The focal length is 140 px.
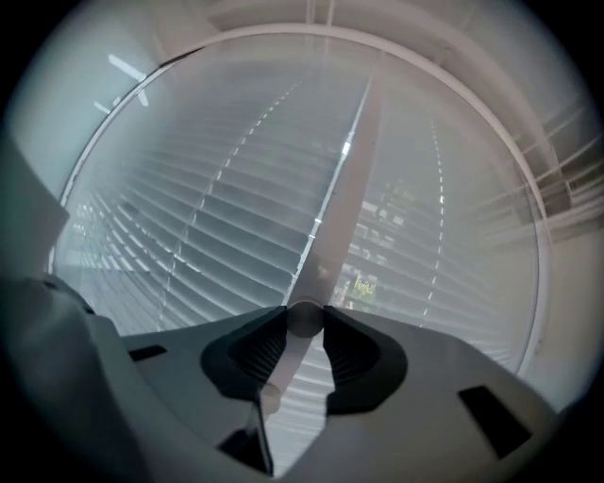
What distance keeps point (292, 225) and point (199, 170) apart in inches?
6.83

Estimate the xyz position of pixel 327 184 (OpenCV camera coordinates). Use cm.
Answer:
(3.1, -7.1, 17.4)

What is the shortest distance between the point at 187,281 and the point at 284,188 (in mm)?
173

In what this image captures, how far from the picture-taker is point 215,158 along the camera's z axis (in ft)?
0.599

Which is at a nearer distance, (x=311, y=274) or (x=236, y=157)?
(x=311, y=274)

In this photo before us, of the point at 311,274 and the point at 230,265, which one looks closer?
the point at 311,274

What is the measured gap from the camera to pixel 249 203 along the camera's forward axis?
168 millimetres

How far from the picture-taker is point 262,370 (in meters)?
0.065

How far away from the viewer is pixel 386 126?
201mm

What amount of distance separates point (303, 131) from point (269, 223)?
158mm

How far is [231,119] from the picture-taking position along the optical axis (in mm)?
201

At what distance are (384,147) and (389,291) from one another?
21.7cm

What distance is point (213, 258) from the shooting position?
155 mm

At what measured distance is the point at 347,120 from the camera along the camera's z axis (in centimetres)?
20.0

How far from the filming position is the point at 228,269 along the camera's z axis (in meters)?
0.153

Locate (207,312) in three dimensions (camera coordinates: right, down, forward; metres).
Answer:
(-0.116, 0.089, 0.143)

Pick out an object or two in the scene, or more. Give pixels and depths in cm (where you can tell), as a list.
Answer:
- round rod (304, 319): 10.2 cm
- translucent tilt wand (346, 148)

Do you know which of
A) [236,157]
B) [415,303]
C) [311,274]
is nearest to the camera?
[311,274]
